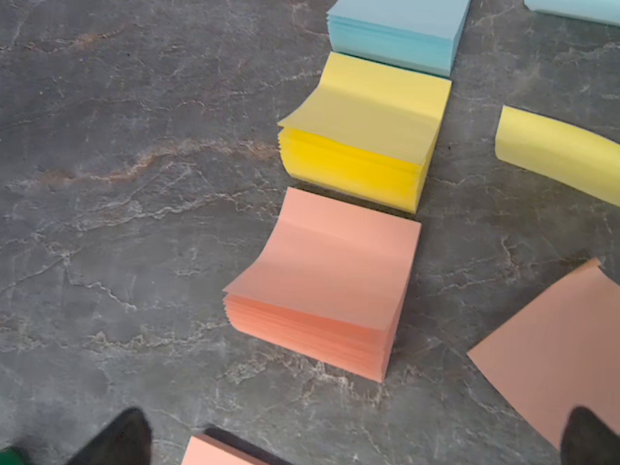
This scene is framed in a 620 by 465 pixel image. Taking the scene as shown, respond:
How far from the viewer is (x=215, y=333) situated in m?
0.264

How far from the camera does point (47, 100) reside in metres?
0.336

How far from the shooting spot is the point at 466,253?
0.243 meters

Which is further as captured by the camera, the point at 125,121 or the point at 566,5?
the point at 125,121

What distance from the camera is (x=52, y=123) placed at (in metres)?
0.329

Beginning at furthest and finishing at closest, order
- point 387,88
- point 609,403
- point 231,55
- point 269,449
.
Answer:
point 231,55 > point 387,88 > point 269,449 > point 609,403

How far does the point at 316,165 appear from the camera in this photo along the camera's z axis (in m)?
0.248

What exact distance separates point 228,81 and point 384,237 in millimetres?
146

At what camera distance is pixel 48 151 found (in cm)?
32.3

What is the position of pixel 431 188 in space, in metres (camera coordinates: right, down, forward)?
(0.069, -0.024, 0.256)

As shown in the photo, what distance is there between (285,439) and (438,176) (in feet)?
0.487

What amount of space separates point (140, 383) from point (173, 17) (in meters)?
0.226

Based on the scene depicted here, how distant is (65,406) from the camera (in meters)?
0.274

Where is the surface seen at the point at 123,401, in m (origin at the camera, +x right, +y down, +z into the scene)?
(-0.096, 0.080, 0.267)

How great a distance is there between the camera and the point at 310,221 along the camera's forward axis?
25.6cm

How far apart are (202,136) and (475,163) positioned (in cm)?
16.8

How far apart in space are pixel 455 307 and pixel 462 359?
0.023m

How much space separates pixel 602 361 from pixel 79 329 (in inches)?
10.64

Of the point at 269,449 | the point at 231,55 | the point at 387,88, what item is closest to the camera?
the point at 269,449

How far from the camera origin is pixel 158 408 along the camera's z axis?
26.2 cm

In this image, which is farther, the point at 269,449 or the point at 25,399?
the point at 25,399

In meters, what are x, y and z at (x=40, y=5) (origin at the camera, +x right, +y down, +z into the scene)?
(-0.207, -0.165, 0.365)

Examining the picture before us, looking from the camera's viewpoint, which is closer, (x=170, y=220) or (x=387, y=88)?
(x=387, y=88)
